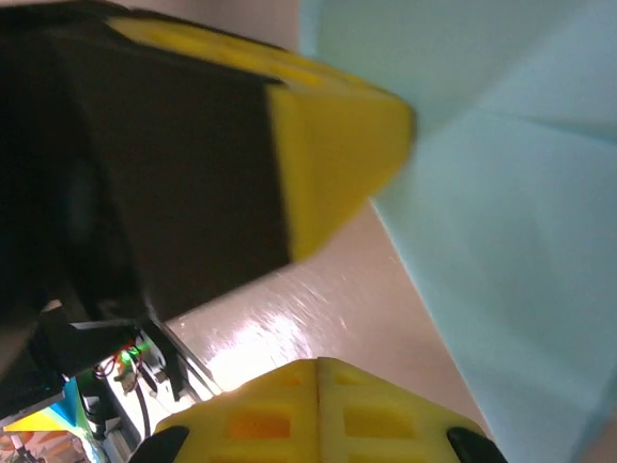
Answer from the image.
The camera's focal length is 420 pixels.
From the lens, point (565,73) is about 7 centimeters away.
Point (565,73) and point (191,400) sit about 35 centimeters from each other.
Comparing point (420,4) with point (340,255), the nearer to the camera is point (420,4).
Relative to the camera, point (183,187) sits at a depth of 8 centimeters.
The estimated depth of point (580,43) from the camera is 7 centimeters.
